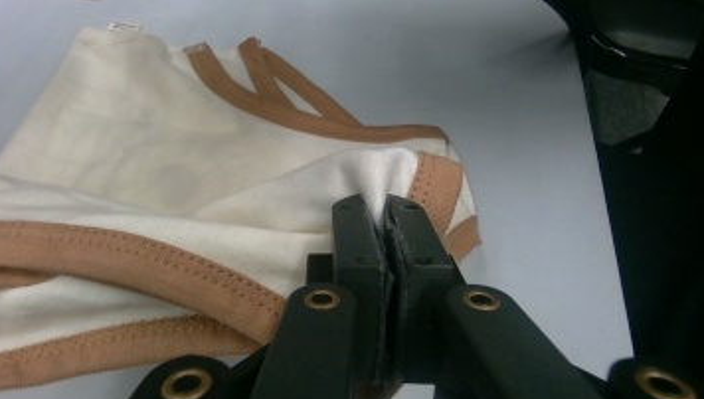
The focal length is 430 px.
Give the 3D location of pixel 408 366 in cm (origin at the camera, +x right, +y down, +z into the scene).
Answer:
(1.1, 3.2, 8.1)

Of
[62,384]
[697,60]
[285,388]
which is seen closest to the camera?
[285,388]

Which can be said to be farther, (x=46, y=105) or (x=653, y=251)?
(x=653, y=251)

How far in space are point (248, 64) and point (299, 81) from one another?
0.033 meters

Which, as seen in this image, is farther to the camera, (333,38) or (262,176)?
(333,38)

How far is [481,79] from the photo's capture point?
0.805 feet

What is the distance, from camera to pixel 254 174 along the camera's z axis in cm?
21.1

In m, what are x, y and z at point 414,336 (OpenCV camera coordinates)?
(0.012, 0.026, 0.081)

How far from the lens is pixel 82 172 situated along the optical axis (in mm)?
212

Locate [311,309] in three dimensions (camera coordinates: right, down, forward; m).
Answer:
(-0.007, 0.018, 0.070)

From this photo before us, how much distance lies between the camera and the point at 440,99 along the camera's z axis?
0.238m

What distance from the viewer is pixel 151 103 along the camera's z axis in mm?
234

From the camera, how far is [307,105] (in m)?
0.232

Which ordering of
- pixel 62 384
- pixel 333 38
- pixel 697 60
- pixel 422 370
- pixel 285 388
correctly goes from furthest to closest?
pixel 697 60, pixel 333 38, pixel 62 384, pixel 422 370, pixel 285 388

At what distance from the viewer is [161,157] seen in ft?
0.713

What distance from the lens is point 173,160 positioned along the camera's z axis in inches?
8.50

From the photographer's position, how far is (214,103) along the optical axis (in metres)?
0.234

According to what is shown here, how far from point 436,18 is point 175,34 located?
6.37 inches

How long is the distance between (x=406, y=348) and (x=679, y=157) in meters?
0.397

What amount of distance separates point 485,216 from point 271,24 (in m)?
0.173

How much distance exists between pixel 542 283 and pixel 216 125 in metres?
0.178

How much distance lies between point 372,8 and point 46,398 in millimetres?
264
